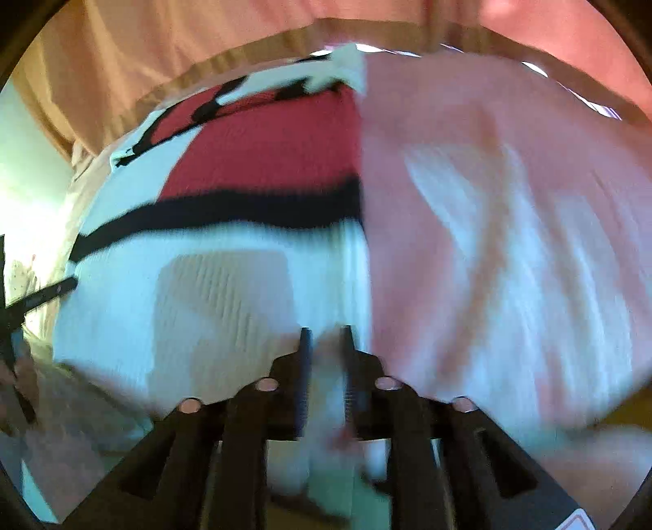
- Depth of the sweater located at <228, 285> from the viewer? Answer in a sentence.
- Judging by eye, the sweater located at <228, 285> is 16.7 centimetres from the camera.
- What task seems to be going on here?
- Handling or folding clothes
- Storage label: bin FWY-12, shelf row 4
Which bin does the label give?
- Bin FWY-12
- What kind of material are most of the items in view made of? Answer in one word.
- Fabric
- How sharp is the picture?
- It is somewhat soft and blurry, especially near the edges.
- Judging from the image, how far is the sweater located at <228, 285> from the point at <305, 130>? Answer in a sentence.
- Taking depth into account, the sweater located at <228, 285> and the point at <305, 130> are 16.5 centimetres apart.
